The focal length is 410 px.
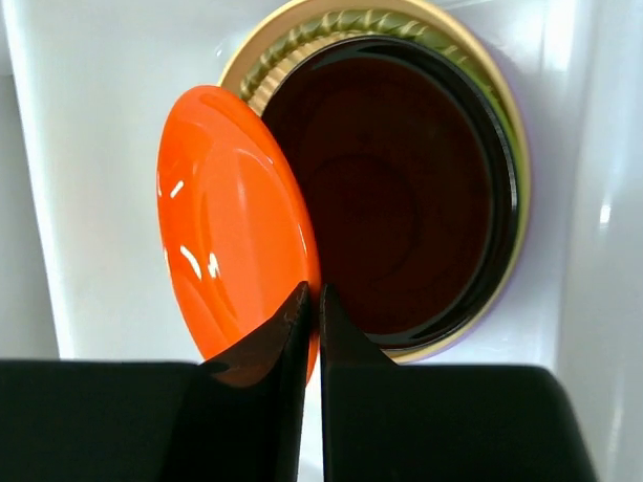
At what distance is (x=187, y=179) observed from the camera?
0.662 feet

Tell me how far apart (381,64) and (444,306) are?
11.5 centimetres

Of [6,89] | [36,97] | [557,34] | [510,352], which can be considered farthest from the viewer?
[6,89]

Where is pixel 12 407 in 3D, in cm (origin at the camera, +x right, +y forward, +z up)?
(-2.4, 3.3, -1.3)

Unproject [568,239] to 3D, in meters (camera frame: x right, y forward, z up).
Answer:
(0.116, 0.189, 0.001)

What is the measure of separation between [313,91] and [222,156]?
2.38 inches

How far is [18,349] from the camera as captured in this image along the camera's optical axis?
65.8 centimetres

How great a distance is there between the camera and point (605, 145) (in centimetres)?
17.3

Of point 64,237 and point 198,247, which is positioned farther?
point 64,237

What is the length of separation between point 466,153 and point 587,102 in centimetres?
6.0

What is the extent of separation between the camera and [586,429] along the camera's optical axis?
7.79 inches

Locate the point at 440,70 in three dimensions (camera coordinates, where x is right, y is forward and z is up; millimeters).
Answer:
(50, 170, 71)

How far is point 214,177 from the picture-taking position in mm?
190

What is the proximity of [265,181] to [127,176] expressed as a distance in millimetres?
174

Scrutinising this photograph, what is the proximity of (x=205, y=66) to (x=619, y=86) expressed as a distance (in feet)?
0.852

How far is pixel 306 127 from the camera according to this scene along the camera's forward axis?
0.699 feet

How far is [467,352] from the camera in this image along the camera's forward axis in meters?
0.228

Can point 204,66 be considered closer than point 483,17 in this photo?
No

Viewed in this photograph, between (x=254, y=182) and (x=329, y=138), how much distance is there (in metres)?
0.058

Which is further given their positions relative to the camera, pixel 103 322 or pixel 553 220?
pixel 103 322

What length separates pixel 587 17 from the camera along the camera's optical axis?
6.68 inches

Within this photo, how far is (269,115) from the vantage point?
0.728ft

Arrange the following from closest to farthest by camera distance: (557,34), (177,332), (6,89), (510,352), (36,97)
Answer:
1. (557,34)
2. (510,352)
3. (36,97)
4. (177,332)
5. (6,89)
